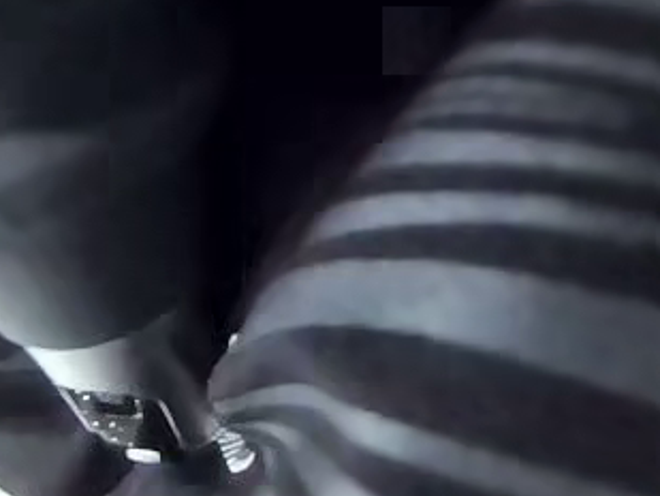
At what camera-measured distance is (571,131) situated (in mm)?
47

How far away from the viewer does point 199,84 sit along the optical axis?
60mm

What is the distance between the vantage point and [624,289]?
0.044 metres

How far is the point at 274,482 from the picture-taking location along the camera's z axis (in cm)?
4.9

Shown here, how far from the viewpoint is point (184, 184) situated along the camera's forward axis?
0.207 feet

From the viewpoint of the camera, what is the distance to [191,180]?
64 millimetres

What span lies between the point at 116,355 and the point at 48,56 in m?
0.032

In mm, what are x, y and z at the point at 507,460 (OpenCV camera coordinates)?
(11, 14, 43)

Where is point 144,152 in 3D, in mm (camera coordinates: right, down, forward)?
(-17, -9, 58)

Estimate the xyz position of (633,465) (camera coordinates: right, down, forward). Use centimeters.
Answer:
(1.8, 1.3, 4.2)

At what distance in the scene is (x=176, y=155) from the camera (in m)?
0.061

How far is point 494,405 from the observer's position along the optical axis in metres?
0.044

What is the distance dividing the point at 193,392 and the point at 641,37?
5.2cm

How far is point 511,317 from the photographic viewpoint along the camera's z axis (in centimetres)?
4.5

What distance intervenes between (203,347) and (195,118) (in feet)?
0.087

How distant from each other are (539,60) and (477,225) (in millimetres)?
12
